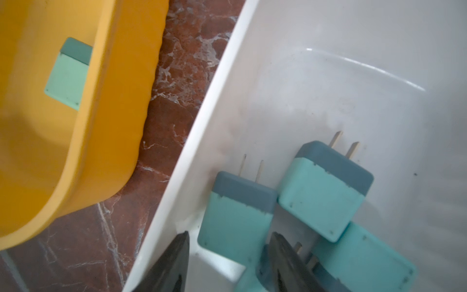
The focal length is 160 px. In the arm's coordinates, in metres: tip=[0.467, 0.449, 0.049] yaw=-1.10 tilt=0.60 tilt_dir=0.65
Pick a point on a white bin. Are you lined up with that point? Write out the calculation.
White bin: at (302, 88)
Going straight down, the gripper lands at: (230, 236)
Offset right in the picture ≈ 0.055 m
Offset up in the picture ≈ 0.098 m
Picture right, in the arm's axes = (cos(yaw), sin(yaw)) = (cos(-1.10), sin(-1.10)) = (0.454, -0.891)
Picture up, in the arm's axes = (-sin(yaw), cos(yaw)) = (0.891, 0.454)
Move = offset right * picture right + offset up * picture up = 0.055 * (0.454, -0.891) + 0.098 * (0.891, 0.454) = (0.112, -0.005) m
Goal = tip + move = (0.467, 0.449) + (0.112, -0.005) = (0.579, 0.444) m
Distance to move = sqrt(0.112^2 + (-0.005)^2) = 0.112 m
Lined up (within 0.02 m)? 0.112 >= 0.02, so no
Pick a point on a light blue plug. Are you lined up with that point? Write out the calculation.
Light blue plug: at (235, 214)
Going straight down, the gripper lands at: (230, 236)
Offset right in the picture ≈ 0.003 m
Offset up in the picture ≈ 0.013 m
Picture right, in the arm's axes = (cos(yaw), sin(yaw)) = (cos(-1.10), sin(-1.10)) = (0.454, -0.891)
Picture up, in the arm's axes = (-sin(yaw), cos(yaw)) = (0.891, 0.454)
Move = offset right * picture right + offset up * picture up = 0.003 * (0.454, -0.891) + 0.013 * (0.891, 0.454) = (0.013, 0.003) m
Goal = tip + move = (0.467, 0.449) + (0.013, 0.003) = (0.480, 0.452) m
Distance to move = sqrt(0.013^2 + 0.003^2) = 0.013 m
Lined up (within 0.02 m)? 0.013 < 0.02, so yes
